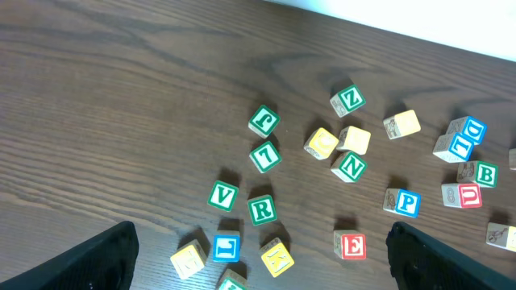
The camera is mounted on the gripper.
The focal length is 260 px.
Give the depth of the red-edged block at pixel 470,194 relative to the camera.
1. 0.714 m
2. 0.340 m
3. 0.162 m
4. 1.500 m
2
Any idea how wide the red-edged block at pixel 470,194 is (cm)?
2.8 cm
